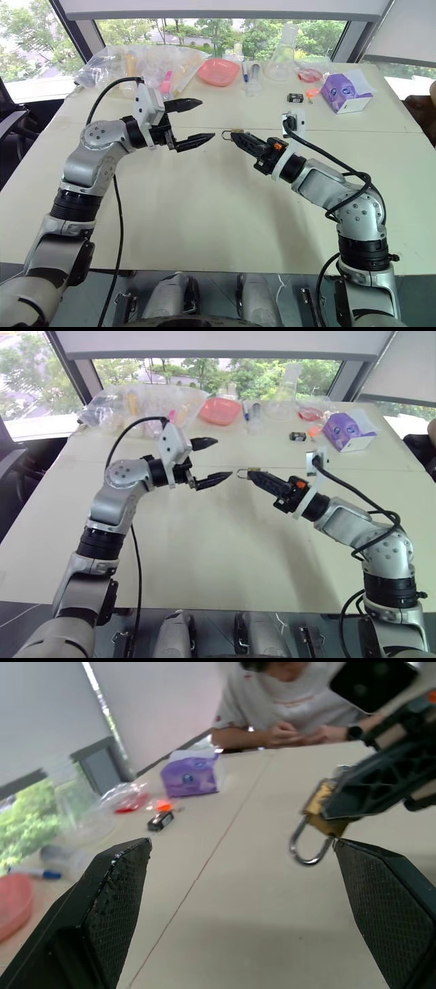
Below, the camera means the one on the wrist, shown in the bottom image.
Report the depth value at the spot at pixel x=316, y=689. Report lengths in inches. 32.5 inches
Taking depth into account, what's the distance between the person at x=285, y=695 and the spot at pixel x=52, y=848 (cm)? 77.9 centimeters
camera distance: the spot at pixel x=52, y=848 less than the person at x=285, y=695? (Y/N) Y
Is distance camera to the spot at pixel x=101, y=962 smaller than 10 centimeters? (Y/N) Y
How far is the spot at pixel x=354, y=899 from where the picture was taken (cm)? 8.9 centimeters
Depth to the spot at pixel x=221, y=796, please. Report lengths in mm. 536 millimeters
